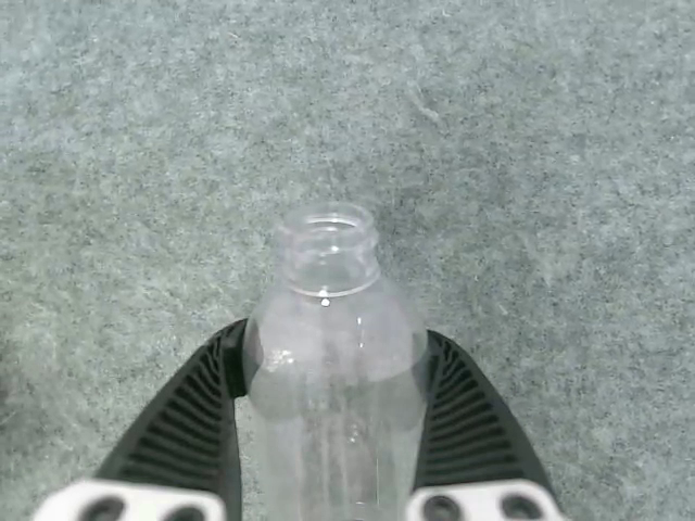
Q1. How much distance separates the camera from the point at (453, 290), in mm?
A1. around 248 mm

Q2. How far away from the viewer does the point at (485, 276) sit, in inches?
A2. around 9.8 in

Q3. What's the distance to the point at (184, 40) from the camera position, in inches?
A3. around 11.0 in

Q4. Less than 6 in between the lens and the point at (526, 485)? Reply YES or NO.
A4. YES

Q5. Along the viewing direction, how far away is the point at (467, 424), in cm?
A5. around 9.8 cm

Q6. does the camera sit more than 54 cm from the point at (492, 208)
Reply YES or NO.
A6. NO

